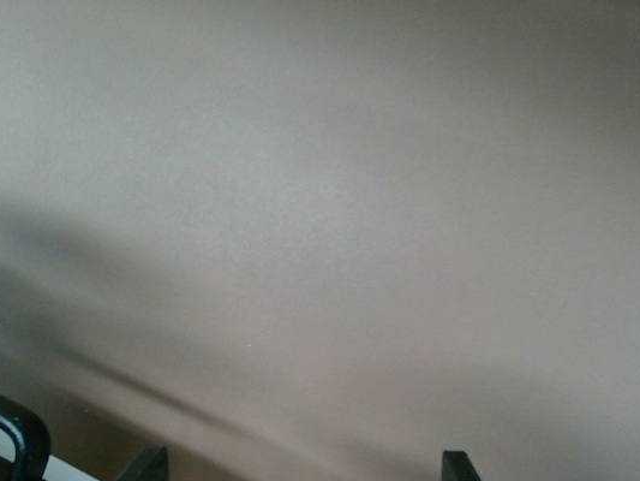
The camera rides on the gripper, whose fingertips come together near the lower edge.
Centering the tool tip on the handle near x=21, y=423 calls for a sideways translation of 13 centimetres to the left.
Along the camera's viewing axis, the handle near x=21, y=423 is 20 centimetres out.
